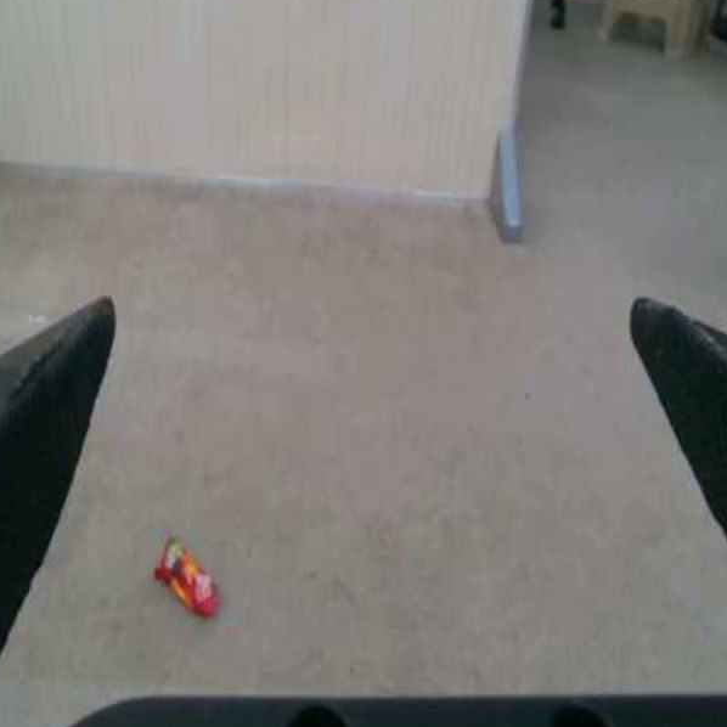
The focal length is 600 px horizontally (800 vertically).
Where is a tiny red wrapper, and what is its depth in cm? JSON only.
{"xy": [187, 579], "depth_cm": 51.6}
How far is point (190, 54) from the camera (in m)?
1.082
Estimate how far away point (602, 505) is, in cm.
60.8
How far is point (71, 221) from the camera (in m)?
1.003
